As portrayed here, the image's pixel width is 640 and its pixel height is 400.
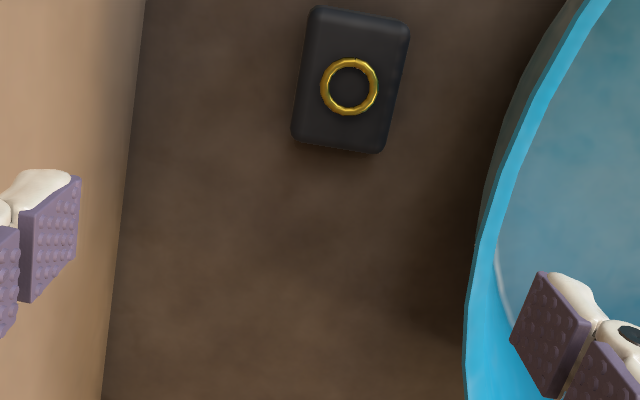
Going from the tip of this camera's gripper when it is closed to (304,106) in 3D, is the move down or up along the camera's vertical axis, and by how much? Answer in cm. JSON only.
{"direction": "up", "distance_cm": 8.4}

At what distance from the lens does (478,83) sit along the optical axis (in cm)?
45.9

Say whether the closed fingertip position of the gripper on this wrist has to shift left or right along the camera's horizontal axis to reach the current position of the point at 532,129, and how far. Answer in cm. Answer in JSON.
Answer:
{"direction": "right", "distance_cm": 11.1}

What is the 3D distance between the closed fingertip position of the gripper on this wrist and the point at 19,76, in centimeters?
18.2

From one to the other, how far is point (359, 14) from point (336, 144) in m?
0.094

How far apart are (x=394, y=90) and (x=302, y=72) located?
6.8 centimetres

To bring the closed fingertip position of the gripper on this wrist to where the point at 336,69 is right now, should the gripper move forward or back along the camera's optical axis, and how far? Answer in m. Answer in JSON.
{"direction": "forward", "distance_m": 0.257}

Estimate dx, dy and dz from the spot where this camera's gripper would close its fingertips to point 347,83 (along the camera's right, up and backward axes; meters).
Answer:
(0.023, 0.100, -0.266)

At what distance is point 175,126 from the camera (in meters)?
0.468

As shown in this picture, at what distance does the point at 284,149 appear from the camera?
47.7 centimetres

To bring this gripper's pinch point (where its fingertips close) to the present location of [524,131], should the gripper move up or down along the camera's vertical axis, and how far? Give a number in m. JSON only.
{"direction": "up", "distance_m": 0.050}

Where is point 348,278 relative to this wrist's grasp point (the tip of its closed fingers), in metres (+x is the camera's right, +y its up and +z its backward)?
(0.029, -0.055, -0.375)

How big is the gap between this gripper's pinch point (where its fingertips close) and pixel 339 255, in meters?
0.368

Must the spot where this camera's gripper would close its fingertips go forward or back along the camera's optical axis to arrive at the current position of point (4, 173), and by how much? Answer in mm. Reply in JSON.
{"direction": "forward", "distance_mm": 111}

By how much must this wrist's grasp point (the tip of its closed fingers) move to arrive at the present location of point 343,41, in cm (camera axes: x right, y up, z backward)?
(1.9, 12.7, -25.5)

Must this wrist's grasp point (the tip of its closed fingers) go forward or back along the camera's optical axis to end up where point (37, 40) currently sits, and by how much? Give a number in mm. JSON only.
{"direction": "forward", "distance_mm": 116}

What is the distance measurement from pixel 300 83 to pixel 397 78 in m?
0.070

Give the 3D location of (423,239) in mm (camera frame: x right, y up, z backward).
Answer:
(92, -35, -510)

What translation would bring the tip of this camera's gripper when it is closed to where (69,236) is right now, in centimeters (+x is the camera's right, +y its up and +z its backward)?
(-5.8, 0.7, 0.9)

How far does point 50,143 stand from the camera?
0.306 metres
